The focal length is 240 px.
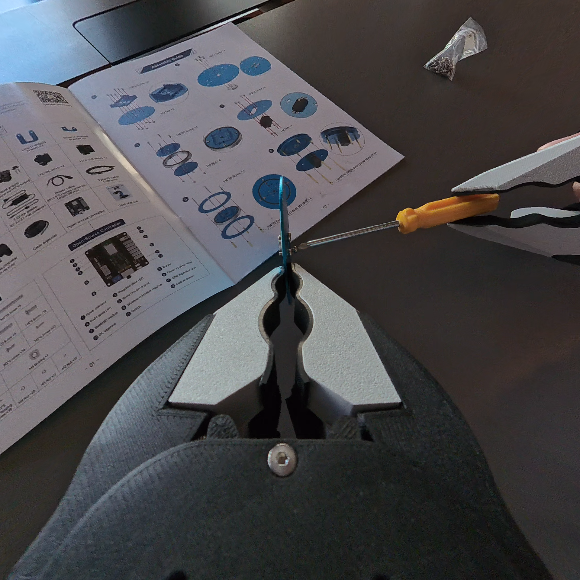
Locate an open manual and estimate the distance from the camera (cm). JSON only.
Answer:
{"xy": [150, 175], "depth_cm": 21.7}

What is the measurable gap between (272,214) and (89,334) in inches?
6.23

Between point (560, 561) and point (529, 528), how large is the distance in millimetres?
20

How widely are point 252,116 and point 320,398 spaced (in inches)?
11.17

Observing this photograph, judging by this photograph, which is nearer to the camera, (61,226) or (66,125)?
(61,226)

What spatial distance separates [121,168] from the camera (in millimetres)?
214

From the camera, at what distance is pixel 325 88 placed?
27.5cm

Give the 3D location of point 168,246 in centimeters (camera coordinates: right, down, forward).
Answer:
(-9.3, -3.3, 18.6)

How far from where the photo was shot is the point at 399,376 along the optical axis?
0.071 meters

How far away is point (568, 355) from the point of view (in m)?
0.183

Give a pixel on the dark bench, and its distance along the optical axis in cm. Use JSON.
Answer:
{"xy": [439, 345], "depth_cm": 18.1}

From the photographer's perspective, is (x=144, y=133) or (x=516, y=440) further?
(x=144, y=133)

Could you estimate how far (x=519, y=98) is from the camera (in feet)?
0.938

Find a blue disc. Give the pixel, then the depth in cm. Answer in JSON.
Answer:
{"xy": [285, 226], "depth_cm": 12.6}

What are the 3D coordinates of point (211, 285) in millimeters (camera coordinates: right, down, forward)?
(-58, -3, 181)

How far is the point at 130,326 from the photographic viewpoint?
15.9cm

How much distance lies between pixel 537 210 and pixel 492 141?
0.429 ft

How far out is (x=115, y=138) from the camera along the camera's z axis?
0.758 feet

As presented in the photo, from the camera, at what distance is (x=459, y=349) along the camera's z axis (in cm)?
18.0

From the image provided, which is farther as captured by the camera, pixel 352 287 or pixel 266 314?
pixel 352 287
